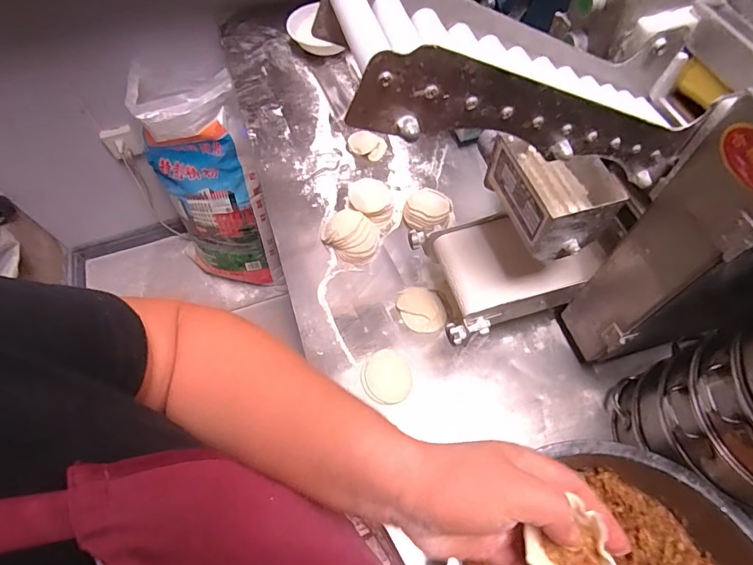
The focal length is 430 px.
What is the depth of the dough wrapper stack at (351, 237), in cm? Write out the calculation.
Endpoints: (327, 219), (372, 260)
True span ≈ 10.4 cm
Span in the image = √((372 - 327)² + (260 - 219)²) = 61 px
Depth = focal length × true span / span in the image = 430 × 10.4 / 61 = 73.3 cm
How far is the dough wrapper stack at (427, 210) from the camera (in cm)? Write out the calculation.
Endpoints: (402, 210), (453, 210)
True span ≈ 9.0 cm
Span in the image = 453 - 402 = 51 px
Depth = focal length × true span / span in the image = 430 × 9.0 / 51 = 75.9 cm
